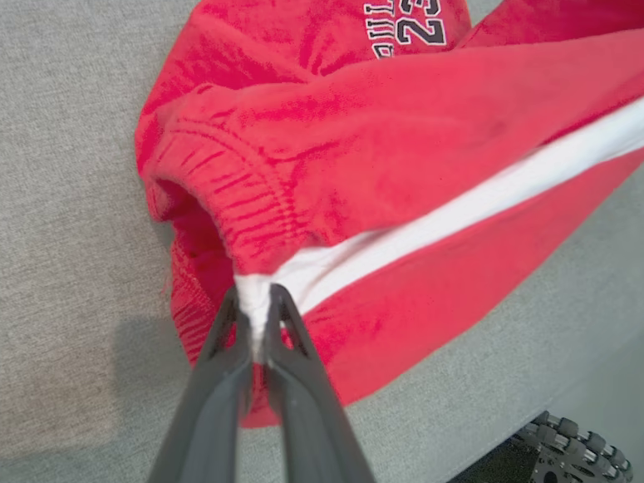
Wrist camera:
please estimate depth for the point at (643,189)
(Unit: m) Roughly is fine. 0.39 metres
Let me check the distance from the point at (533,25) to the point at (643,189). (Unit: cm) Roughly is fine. 24 centimetres
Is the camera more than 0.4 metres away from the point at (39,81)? no
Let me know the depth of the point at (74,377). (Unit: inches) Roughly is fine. 6 inches
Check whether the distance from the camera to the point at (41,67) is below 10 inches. yes
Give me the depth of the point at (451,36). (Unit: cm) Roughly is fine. 26 centimetres
